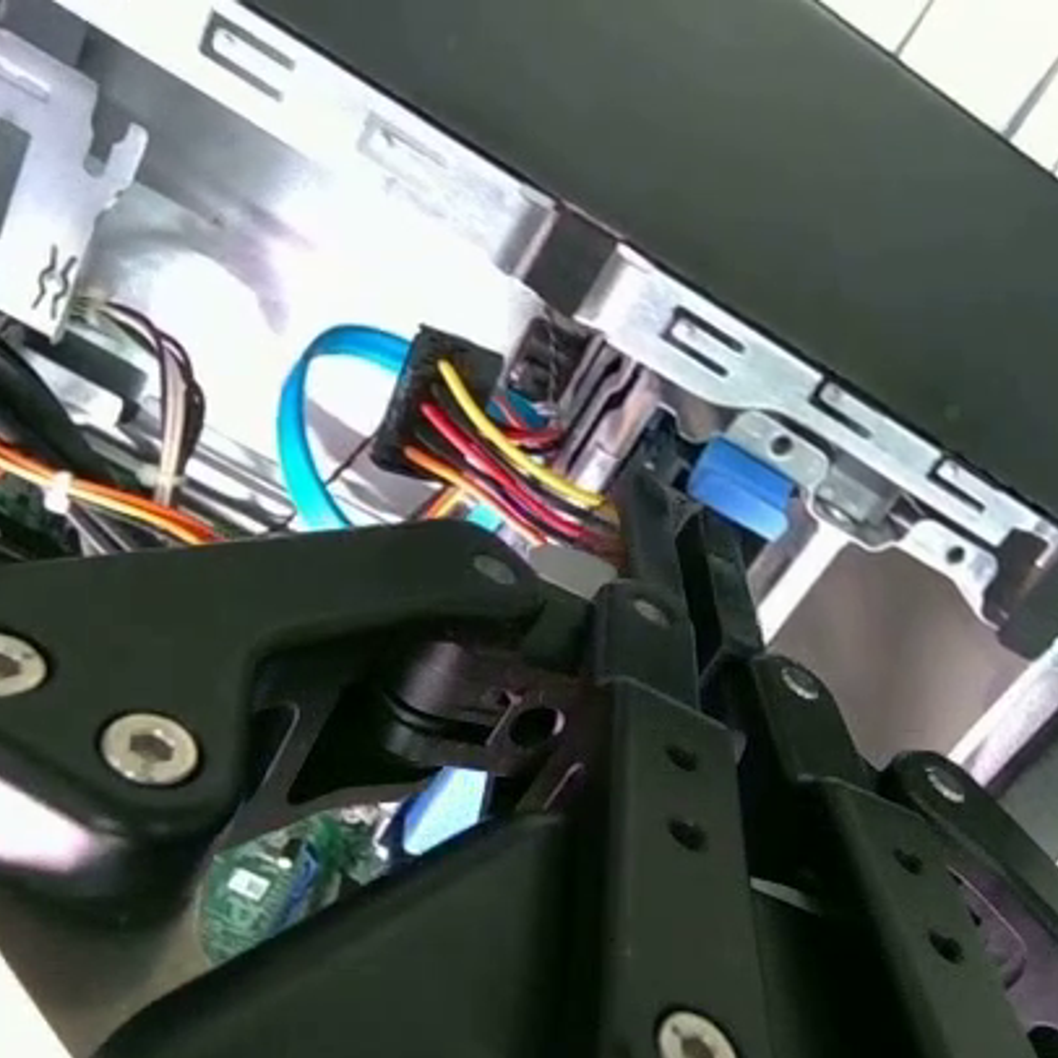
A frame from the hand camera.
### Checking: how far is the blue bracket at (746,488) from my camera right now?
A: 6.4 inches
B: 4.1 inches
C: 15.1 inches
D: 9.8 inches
A

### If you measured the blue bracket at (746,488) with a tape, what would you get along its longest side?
0.6 inches

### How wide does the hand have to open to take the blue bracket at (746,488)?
0.4 inches

